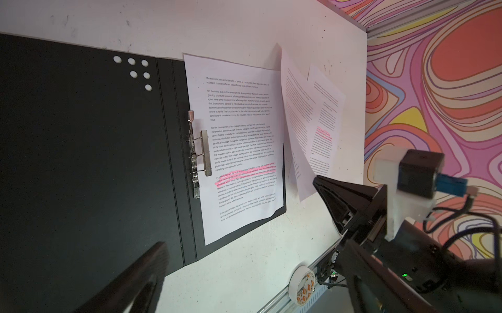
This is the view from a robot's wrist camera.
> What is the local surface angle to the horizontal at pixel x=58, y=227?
1°
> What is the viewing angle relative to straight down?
38°
